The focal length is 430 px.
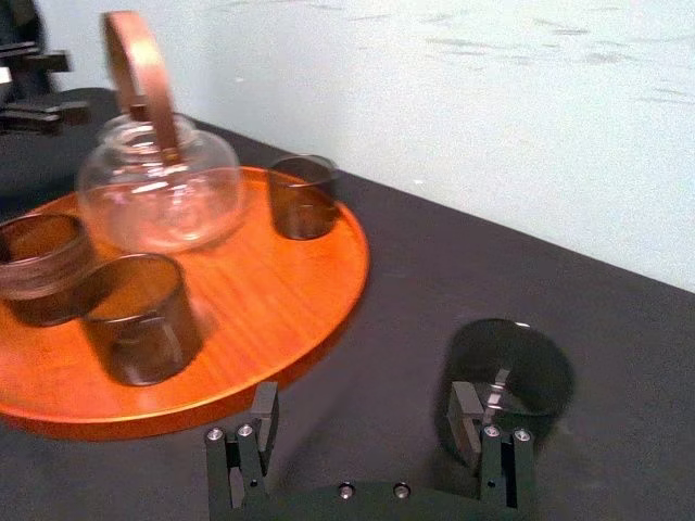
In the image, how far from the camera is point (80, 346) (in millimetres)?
294

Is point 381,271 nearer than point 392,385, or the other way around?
point 392,385

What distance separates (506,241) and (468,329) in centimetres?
20.3

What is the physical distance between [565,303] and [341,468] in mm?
228

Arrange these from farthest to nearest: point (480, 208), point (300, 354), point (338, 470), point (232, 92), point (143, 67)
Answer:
point (232, 92)
point (480, 208)
point (143, 67)
point (300, 354)
point (338, 470)

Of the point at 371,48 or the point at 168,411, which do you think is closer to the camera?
the point at 168,411

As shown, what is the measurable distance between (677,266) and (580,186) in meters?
0.108

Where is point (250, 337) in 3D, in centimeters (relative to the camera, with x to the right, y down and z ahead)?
(-7.1, 5.0, 30.6)

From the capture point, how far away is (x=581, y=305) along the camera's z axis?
346 millimetres

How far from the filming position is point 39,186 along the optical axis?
0.489 metres

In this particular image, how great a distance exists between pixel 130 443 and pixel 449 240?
0.310 m

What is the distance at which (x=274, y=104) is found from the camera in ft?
1.877

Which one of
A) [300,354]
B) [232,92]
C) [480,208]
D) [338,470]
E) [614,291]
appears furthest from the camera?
[232,92]

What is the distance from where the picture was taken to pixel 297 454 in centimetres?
24.2

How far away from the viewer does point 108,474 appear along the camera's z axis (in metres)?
0.228

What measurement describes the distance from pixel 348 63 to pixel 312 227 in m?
0.207

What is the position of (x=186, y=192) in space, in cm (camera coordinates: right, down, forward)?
(-13.5, -6.2, 35.2)

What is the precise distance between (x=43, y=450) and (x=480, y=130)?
424 millimetres

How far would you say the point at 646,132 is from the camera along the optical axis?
341 millimetres

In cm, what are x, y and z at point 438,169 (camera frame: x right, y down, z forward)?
(9.6, -10.7, 46.8)

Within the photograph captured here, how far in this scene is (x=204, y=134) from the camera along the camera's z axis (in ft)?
1.332

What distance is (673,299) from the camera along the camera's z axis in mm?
354

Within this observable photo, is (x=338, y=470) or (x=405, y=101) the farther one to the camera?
(x=405, y=101)
